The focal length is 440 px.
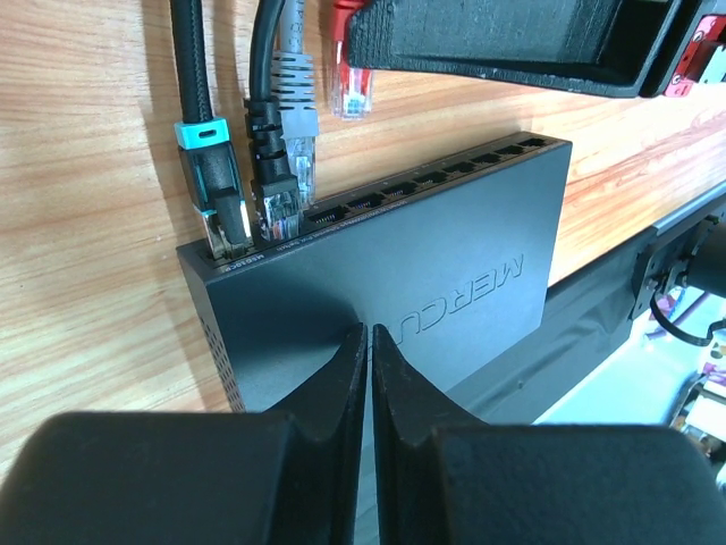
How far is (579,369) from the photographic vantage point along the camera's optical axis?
359 mm

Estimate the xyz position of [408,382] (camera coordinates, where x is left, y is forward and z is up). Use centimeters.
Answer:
(-0.8, 9.5, -2.3)

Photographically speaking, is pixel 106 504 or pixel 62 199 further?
pixel 62 199

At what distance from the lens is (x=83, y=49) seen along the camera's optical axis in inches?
3.78

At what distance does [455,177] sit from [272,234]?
70mm

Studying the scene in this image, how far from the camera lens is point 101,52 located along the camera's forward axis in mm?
98

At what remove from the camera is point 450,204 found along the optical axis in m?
0.154

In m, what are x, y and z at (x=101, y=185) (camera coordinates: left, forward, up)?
(0.066, 0.108, 0.022)

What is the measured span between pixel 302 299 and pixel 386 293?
0.108 ft

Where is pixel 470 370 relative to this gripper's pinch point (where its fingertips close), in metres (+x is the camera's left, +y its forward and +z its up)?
(-0.047, 0.057, -0.024)

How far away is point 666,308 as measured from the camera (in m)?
0.456

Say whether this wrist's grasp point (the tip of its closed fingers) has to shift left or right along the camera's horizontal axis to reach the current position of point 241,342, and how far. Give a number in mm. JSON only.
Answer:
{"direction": "left", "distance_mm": 35}

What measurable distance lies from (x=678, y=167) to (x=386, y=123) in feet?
0.984

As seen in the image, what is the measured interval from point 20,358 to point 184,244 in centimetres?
4.9

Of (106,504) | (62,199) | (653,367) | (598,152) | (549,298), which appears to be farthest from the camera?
(653,367)

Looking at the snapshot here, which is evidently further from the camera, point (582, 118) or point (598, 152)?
point (598, 152)

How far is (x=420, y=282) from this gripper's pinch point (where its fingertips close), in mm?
28

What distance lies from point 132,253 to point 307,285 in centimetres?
4.8

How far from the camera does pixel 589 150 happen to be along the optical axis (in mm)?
245

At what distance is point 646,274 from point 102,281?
0.373m

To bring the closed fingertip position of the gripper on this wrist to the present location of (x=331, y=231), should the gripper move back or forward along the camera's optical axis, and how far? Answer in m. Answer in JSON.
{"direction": "back", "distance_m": 0.021}

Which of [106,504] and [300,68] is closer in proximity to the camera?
[106,504]

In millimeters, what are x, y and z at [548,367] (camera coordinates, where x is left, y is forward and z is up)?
(-129, 320, -66)

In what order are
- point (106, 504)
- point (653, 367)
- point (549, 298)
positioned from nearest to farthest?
point (106, 504) < point (549, 298) < point (653, 367)

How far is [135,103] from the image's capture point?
106 mm

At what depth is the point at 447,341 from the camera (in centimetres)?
18.5

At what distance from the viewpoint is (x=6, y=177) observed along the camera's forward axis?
0.317ft
